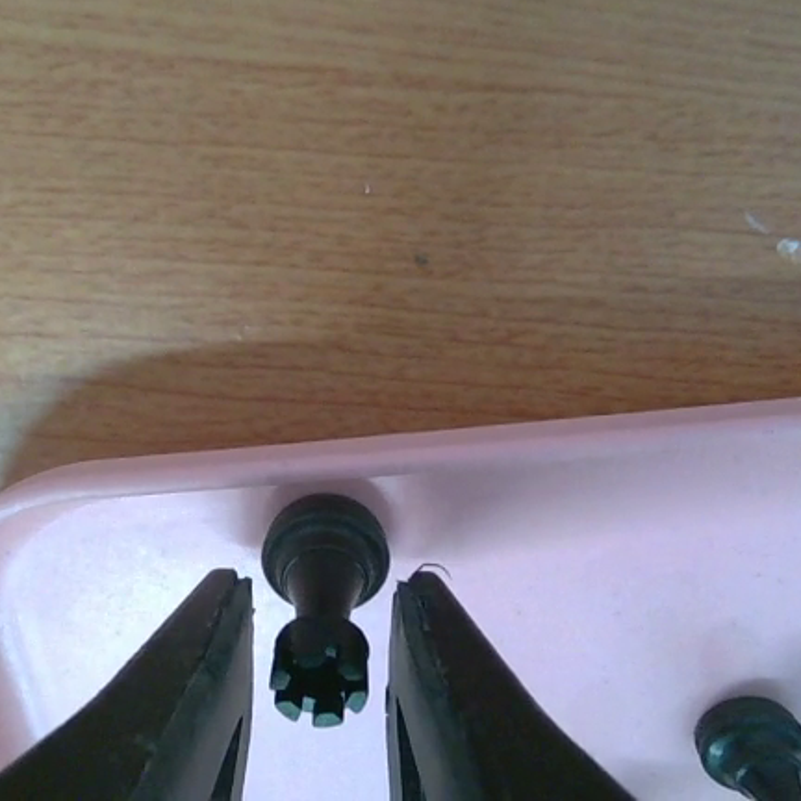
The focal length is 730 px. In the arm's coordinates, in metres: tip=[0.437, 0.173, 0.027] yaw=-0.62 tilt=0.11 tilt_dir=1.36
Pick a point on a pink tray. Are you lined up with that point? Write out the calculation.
Pink tray: pixel (659, 564)
Where the gripper would land: (327, 612)
Offset right in the image ~ 0.046 m
Offset up in the image ~ 0.001 m
Image right, in the arm's axes = (cos(yaw), sin(yaw)) = (cos(-0.62), sin(-0.62)) = (0.814, -0.581)
Image up, in the arm's axes = (-sin(yaw), cos(yaw)) = (0.581, 0.814)
Move = offset right * image right + offset up * image up = 0.046 * (0.814, -0.581) + 0.001 * (0.581, 0.814) = (0.038, -0.026) m
Goal = tip + move = (0.437, 0.173) + (0.038, -0.026) = (0.475, 0.147) m
Length of the move = sqrt(0.038**2 + (-0.026)**2) = 0.046 m
Lined up (within 0.02 m)? 0.046 >= 0.02, so no
